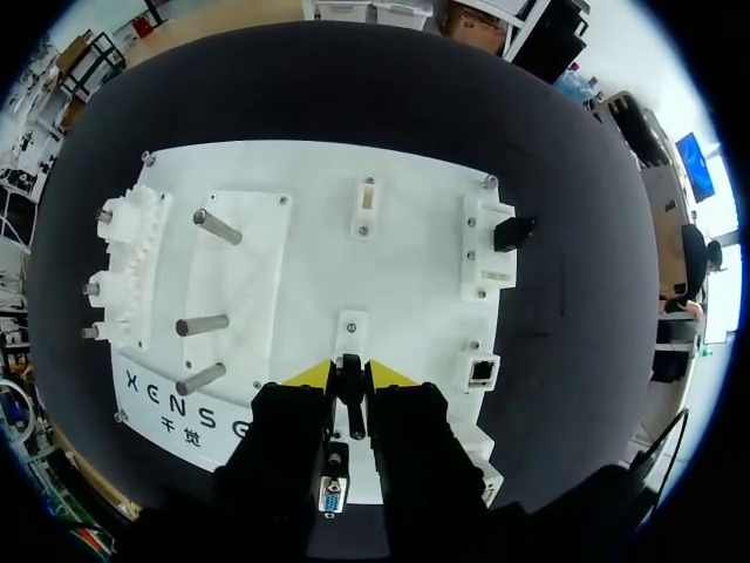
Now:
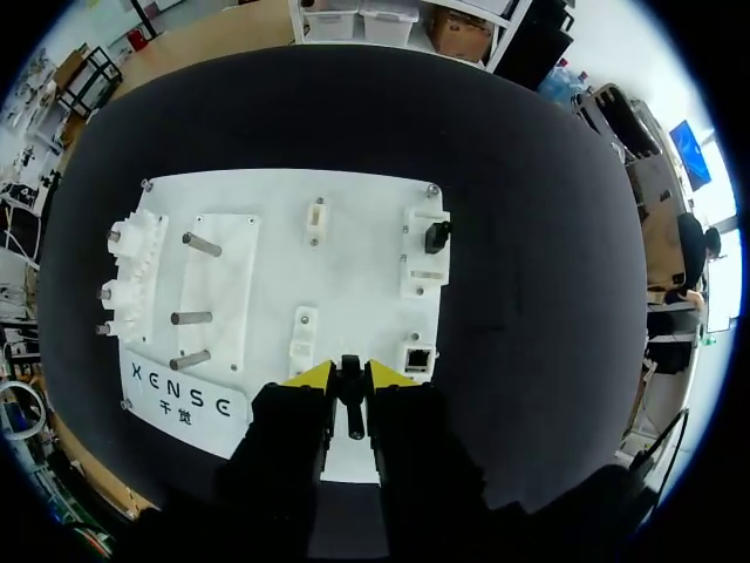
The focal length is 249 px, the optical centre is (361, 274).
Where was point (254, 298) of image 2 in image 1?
[284, 298]
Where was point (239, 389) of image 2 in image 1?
hidden
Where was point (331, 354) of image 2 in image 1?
hidden
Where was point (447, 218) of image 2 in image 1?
[513, 213]
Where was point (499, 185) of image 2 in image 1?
[545, 183]
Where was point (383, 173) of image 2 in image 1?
[435, 157]
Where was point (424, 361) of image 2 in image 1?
[488, 374]
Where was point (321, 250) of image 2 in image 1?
[371, 241]
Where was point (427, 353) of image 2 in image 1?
[491, 365]
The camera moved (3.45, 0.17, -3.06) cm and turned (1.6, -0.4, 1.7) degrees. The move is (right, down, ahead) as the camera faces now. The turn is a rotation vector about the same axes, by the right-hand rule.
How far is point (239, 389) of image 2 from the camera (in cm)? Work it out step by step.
Match in image 1: hidden, so can't triangulate
Depth by eye ≈ 15.9 cm
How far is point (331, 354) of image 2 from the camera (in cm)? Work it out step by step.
Match in image 1: hidden, so can't triangulate
Depth by eye ≈ 16.6 cm
